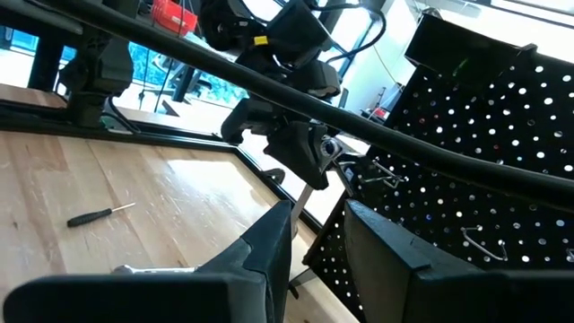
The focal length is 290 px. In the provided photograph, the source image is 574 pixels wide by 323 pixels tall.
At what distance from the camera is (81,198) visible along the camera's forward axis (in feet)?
1.322

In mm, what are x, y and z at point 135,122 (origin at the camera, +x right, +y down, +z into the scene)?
(-351, -88, 648)

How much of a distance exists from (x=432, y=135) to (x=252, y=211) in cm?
37.5

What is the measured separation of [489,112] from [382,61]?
12.740 feet

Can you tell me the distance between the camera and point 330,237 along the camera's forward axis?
46.9cm

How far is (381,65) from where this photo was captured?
387.6 cm

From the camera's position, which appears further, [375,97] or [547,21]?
[375,97]

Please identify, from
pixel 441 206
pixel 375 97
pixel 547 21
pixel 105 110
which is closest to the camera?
pixel 441 206

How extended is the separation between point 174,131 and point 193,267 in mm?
423

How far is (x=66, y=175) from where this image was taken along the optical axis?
429mm

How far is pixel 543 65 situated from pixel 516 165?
0.108m

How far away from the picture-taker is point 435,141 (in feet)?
1.211

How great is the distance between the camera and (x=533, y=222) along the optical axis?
312mm

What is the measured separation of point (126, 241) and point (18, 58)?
317.4 cm

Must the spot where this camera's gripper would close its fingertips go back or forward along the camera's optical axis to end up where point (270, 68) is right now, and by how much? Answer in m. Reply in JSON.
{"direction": "forward", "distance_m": 0.251}

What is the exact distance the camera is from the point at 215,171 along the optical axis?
67.3 cm

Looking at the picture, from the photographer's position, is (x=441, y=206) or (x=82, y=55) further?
(x=82, y=55)

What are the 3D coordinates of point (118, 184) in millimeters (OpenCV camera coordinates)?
(-281, 37, 467)

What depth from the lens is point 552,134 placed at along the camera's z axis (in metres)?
0.301

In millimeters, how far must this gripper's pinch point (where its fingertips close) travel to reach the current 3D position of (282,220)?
27

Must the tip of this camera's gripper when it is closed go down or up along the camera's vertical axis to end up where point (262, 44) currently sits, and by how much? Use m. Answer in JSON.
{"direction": "up", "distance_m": 0.163}

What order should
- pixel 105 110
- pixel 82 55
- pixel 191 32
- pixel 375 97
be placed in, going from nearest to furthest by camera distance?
pixel 82 55 < pixel 105 110 < pixel 191 32 < pixel 375 97

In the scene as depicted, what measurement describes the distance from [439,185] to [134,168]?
19.77 inches

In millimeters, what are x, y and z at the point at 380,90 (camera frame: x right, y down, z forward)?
(1179, -957, 3880)

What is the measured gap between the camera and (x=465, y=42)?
0.254m

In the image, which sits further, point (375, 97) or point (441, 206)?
point (375, 97)

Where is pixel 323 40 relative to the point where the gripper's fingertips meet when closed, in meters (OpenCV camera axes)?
(0.026, -0.162, 0.234)
